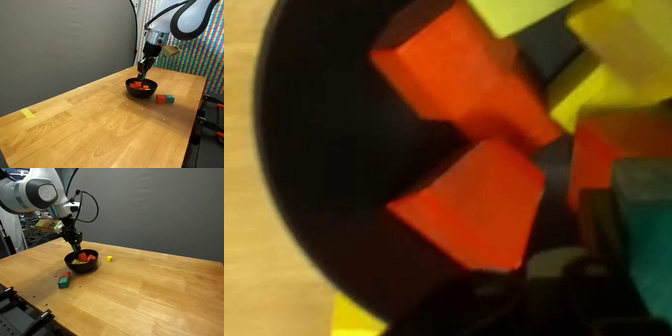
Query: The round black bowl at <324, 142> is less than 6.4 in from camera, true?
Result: No.
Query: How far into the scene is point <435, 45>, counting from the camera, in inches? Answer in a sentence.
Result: Seen from the camera, point <435, 45> lies at a depth of 8.3 in.
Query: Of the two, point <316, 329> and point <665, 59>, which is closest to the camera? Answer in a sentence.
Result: Between point <316, 329> and point <665, 59>, the lens is nearest to point <665, 59>.
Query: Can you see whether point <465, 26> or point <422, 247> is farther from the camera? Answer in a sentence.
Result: Of point <465, 26> and point <422, 247>, the one sitting further away is point <422, 247>.
